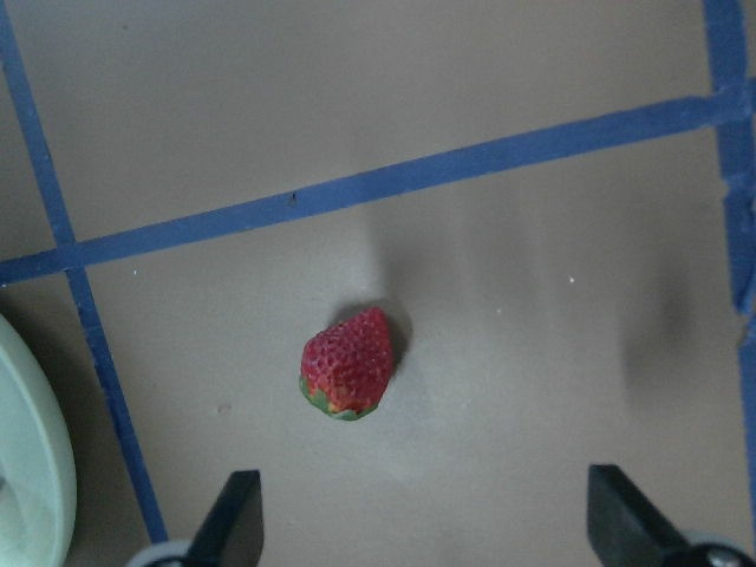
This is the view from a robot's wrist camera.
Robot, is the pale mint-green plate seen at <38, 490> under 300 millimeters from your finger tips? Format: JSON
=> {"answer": true}
